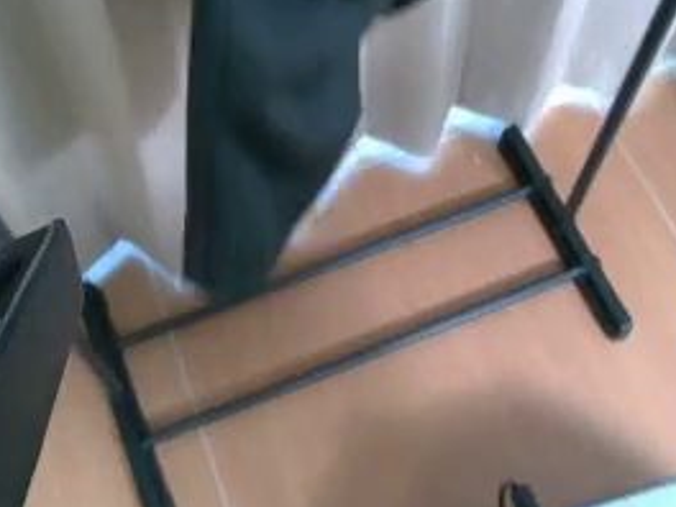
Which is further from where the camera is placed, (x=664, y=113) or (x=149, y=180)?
(x=664, y=113)

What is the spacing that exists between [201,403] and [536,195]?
25.51 inches

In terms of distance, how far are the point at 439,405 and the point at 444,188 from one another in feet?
1.270

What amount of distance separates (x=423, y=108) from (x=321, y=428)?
1.697 ft

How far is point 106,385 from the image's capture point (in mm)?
1280

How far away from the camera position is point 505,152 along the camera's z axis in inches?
57.50

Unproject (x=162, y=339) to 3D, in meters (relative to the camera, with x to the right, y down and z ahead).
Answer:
(-0.280, 0.138, 1.333)

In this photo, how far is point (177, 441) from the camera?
1257 millimetres

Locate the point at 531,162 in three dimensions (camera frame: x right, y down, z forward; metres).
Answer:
(0.328, -0.153, 1.426)

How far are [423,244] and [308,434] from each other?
1.216ft

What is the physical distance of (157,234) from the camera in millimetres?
1296

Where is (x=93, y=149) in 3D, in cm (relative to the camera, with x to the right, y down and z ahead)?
(-33.5, -14.1, 114.9)

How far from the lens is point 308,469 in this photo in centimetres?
123.3

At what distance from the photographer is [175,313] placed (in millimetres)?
1351

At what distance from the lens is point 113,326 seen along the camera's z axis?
52.83 inches

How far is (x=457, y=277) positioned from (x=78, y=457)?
65.6cm

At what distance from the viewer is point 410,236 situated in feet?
4.586

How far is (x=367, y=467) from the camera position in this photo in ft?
4.040

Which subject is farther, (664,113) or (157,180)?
(664,113)

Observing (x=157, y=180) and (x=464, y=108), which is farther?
(x=464, y=108)

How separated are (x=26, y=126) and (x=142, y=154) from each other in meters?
0.157
